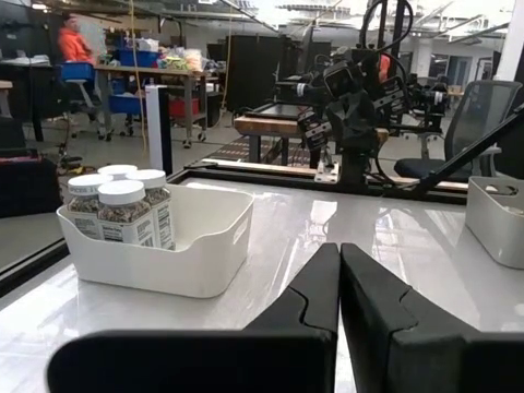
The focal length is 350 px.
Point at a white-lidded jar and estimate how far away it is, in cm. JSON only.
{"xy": [84, 205], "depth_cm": 37.7}
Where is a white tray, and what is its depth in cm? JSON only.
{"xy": [504, 229], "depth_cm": 49.5}
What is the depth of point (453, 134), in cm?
226.4
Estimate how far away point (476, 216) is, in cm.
58.9
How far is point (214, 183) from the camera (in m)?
0.759
